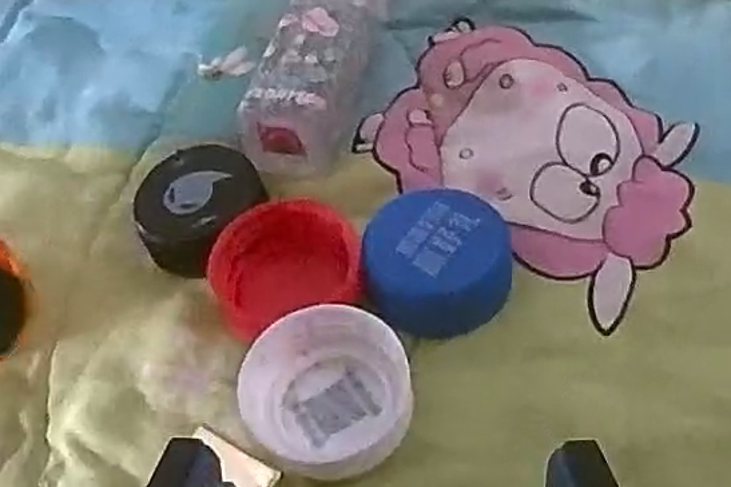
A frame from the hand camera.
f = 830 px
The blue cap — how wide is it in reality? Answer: approx. 1.1 inches
